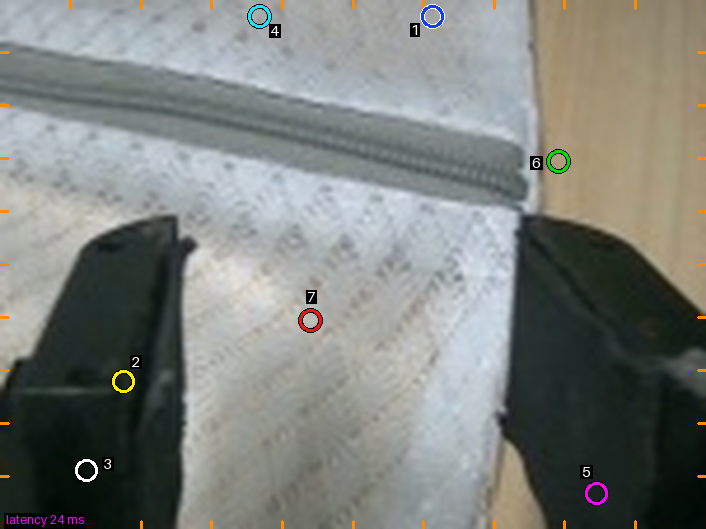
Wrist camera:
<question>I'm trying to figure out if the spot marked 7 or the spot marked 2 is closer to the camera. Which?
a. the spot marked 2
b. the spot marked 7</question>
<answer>a. the spot marked 2</answer>
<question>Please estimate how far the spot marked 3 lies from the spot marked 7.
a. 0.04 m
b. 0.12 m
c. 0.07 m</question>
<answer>c. 0.07 m</answer>
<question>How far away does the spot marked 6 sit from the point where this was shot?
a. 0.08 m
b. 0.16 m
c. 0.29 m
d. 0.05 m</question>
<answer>b. 0.16 m</answer>
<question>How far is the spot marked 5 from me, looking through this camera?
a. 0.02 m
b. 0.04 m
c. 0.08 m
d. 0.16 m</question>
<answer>c. 0.08 m</answer>
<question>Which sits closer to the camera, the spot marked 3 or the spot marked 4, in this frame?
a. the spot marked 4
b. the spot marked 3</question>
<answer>b. the spot marked 3</answer>
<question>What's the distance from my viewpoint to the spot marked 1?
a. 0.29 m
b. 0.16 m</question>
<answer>b. 0.16 m</answer>
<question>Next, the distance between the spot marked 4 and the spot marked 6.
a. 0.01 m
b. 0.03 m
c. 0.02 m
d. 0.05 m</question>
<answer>d. 0.05 m</answer>
